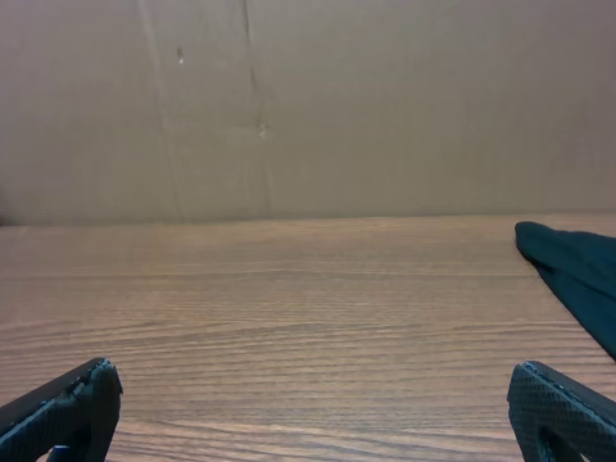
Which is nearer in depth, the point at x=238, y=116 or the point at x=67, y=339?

the point at x=67, y=339

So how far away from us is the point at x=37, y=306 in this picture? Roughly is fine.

19 inches

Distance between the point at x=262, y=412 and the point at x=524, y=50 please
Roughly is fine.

20 inches

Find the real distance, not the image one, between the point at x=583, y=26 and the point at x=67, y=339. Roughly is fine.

27 inches

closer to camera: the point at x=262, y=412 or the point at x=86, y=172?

the point at x=262, y=412

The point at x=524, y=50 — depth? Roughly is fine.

20 inches

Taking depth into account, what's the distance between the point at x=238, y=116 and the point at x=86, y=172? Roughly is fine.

11 inches

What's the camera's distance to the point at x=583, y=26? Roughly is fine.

20 inches

